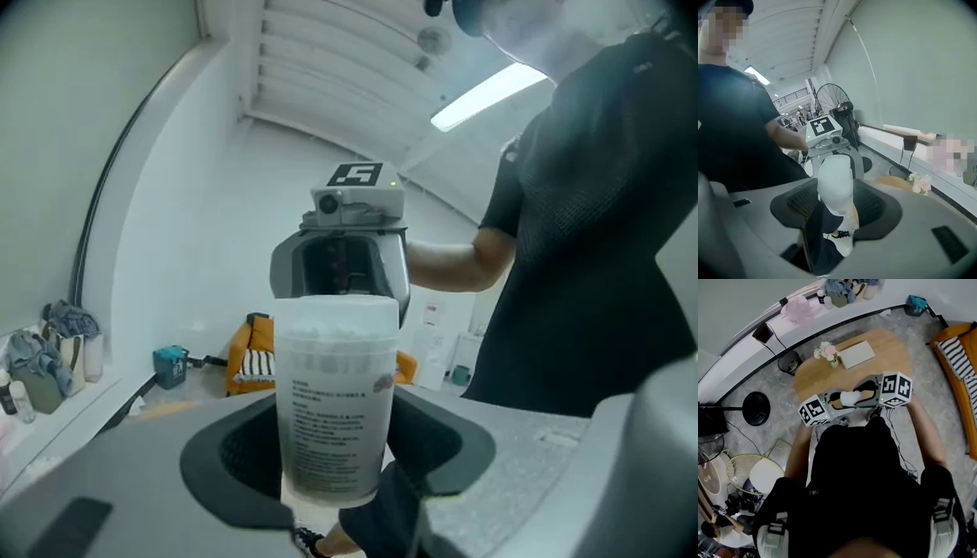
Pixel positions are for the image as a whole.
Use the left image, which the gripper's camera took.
**What's the camera depth reading for the surface at (235,232)? No need to be exact.**
1.7 meters.

**What's the camera depth reading for the surface at (221,336)? No need to be exact.**
1.7 meters.

**What's the camera depth reading for the surface at (410,341)? No need to be exact.**
2.5 meters.

**What's the camera depth reading for the surface at (168,342)? No need to be exact.**
1.2 meters.

**does the surface at (354,410) exceed 0.09 meters in distance from the camera
(yes/no)**
No

**For the log: distance between the surface at (351,378) and the surface at (221,336)? No need to be exact.**
Roughly 2.2 meters in a straight line.

**How far do you reckon the surface at (168,342) is from the surface at (338,381)? No need to be exact.**
Estimated: 2.0 meters.

